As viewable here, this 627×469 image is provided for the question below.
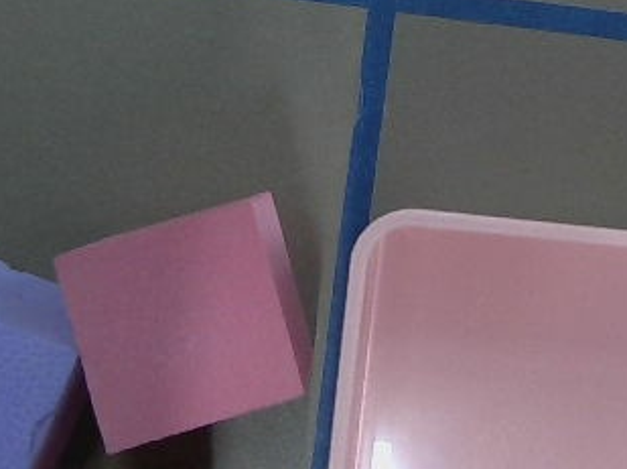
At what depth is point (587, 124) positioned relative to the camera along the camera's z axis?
1.085ft

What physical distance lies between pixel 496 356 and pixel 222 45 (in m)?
0.148

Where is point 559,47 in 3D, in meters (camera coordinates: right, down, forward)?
(0.089, -0.067, 0.328)

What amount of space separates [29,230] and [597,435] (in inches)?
8.50

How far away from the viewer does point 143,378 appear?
287 mm

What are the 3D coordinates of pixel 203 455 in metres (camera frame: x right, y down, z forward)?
(-0.038, 0.078, 0.349)

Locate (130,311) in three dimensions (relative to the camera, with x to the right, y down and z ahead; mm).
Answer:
(-53, 22, 285)

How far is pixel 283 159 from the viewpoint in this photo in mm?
337

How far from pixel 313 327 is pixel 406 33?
0.364ft

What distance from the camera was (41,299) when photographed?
32.2 centimetres

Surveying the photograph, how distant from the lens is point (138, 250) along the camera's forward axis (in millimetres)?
283

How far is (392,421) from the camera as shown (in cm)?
34.3

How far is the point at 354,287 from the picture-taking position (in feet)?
0.783

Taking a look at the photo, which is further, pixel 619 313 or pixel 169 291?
pixel 619 313

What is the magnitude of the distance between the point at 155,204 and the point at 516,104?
134 mm

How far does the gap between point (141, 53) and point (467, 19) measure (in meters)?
0.117

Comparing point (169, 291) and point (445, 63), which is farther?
point (445, 63)

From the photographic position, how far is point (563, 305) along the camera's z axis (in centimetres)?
33.6

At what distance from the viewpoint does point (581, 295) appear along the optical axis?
0.335m

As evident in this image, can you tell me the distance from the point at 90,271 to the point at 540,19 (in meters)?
0.176
